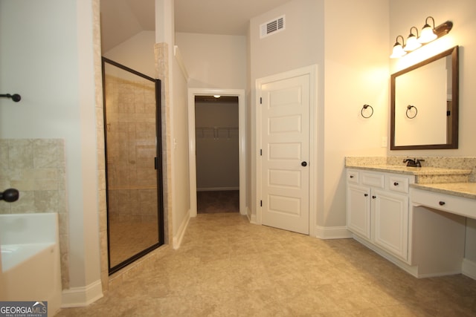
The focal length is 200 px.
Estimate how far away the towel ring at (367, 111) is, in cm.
254.9
